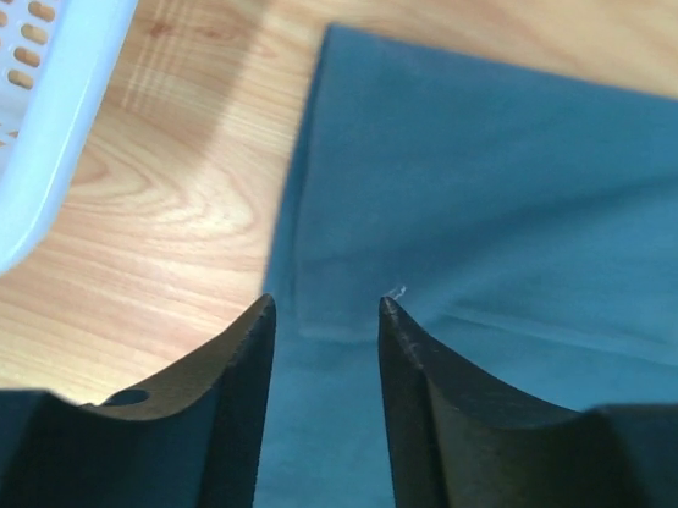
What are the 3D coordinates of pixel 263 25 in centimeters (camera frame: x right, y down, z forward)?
(-3.2, -9.7, 19.8)

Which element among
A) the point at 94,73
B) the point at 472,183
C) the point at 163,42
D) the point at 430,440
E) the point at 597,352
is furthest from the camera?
the point at 597,352

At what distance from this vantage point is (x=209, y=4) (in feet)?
0.637

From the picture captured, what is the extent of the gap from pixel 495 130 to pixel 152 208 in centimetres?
15.8

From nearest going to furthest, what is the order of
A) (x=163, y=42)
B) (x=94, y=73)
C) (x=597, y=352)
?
(x=94, y=73), (x=163, y=42), (x=597, y=352)

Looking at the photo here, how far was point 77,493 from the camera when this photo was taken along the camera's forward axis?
39 mm

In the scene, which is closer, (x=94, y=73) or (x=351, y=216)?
(x=94, y=73)

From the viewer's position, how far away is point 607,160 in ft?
0.722

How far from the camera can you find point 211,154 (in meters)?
0.207

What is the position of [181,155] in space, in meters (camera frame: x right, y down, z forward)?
(-0.069, -0.043, 0.206)

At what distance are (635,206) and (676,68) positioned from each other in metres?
0.064

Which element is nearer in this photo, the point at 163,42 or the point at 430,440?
the point at 430,440

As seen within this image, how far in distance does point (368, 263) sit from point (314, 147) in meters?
0.058

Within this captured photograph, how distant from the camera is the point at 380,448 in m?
0.244

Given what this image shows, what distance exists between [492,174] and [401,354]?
0.143 m

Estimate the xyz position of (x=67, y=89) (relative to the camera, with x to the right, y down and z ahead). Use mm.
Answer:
(-58, -35, 100)

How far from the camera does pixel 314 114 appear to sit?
20.7 cm

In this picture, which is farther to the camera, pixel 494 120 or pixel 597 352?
pixel 597 352

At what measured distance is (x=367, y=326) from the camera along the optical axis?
23.0 centimetres

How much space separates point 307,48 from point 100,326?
157 mm

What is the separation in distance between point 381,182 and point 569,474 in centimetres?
18.4

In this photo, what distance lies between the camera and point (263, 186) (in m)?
0.212

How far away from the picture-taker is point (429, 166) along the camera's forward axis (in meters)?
0.216
